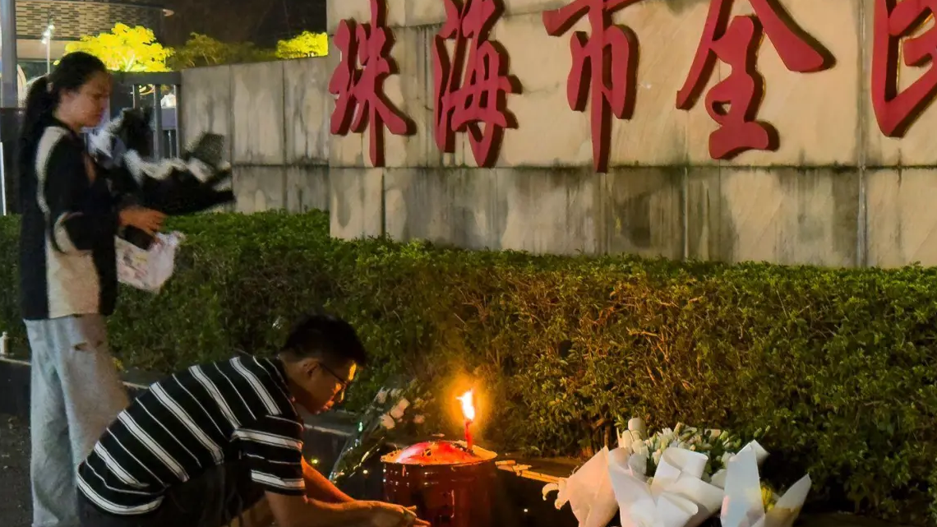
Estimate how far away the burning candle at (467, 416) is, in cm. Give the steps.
Endpoints: (466, 390), (471, 450)
Actual span ≈ 24.7 cm
Span in pixels = √((471 − 466)² + (450 − 390)²) = 60 px
Focal length ≈ 1450 px
Distance = focal length × actual span / span in pixels = 1450 × 24.7 / 60 = 596.9 cm
